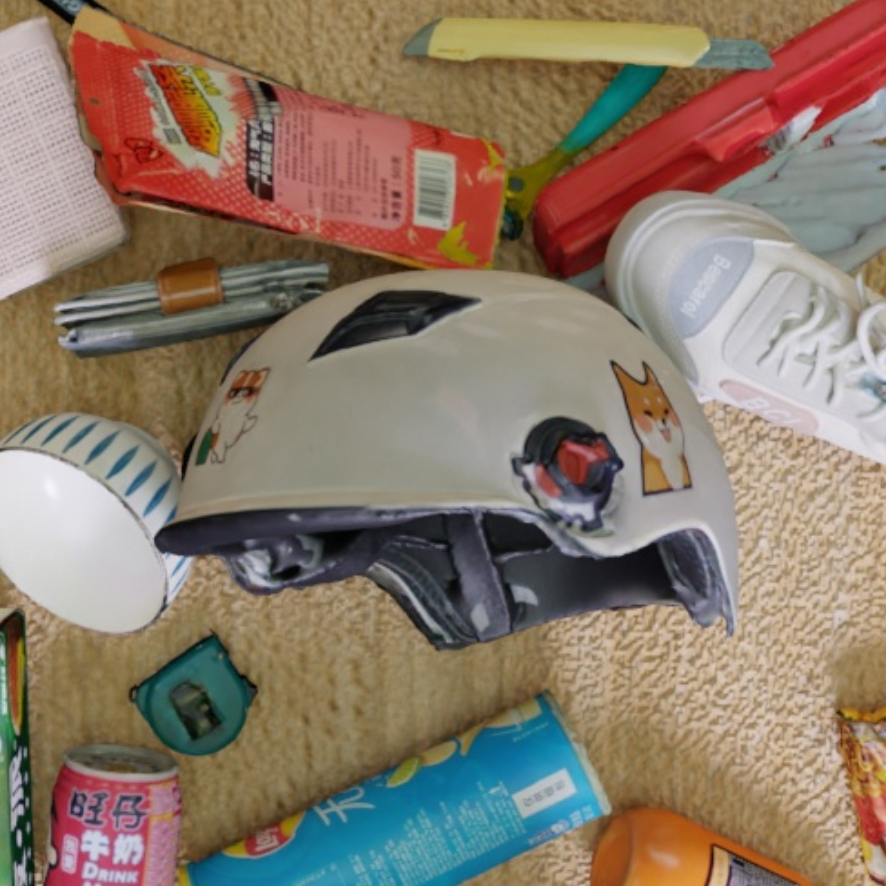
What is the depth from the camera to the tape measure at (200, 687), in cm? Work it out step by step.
Edges: (158, 738), (245, 675)
Actual size across the line of sight ≈ 5.6 cm
Size in the image = √((245 - 158)² + (738 - 675)²) = 107 px
Focal length ≈ 1670 px
Distance from the camera = focal length × actual size / size in the image = 1670 × 5.6 / 107 = 87.4 cm
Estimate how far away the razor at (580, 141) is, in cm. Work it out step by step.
Edges: (652, 66), (500, 234)
Actual size across the line of sight ≈ 11.5 cm
Size in the image = √((652 - 500)² + (234 - 66)²) = 227 px
Distance from the camera = focal length × actual size / size in the image = 1670 × 11.5 / 227 = 84.6 cm
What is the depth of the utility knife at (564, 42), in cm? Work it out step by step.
Edges: (412, 37), (763, 47)
Actual size across the line of sight ≈ 17.1 cm
Size in the image = √((763 - 412)² + (47 - 37)²) = 351 px
Distance from the camera = focal length × actual size / size in the image = 1670 × 17.1 / 351 = 81.4 cm
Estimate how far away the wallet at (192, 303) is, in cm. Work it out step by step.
Edges: (55, 326), (330, 270)
Actual size across the line of sight ≈ 13.5 cm
Size in the image = √((330 - 55)² + (326 - 270)²) = 281 px
Distance from the camera = focal length × actual size / size in the image = 1670 × 13.5 / 281 = 80.2 cm
